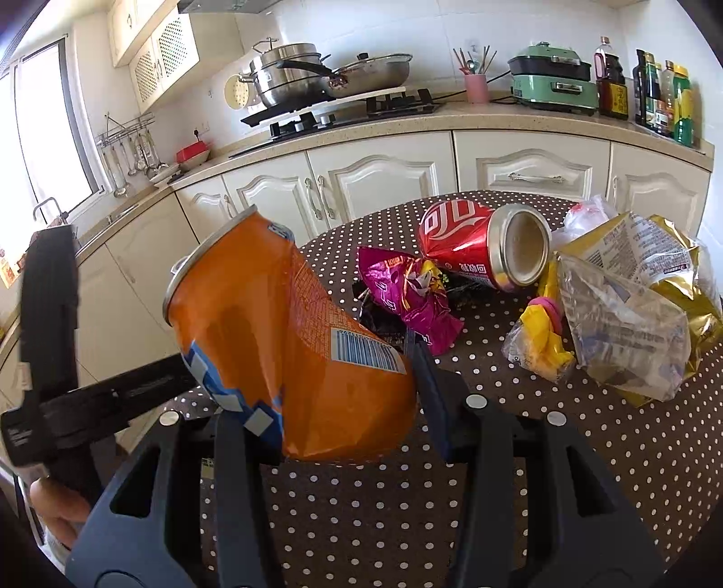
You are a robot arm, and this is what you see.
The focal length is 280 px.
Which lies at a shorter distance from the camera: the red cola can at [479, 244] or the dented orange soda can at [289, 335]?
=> dented orange soda can
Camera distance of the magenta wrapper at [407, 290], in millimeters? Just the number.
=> 180
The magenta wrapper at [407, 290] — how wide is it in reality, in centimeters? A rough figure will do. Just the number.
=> 4
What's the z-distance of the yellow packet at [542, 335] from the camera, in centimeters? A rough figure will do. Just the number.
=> 13
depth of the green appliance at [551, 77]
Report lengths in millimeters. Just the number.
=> 450
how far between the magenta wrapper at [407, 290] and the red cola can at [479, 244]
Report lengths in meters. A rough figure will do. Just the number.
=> 0.06
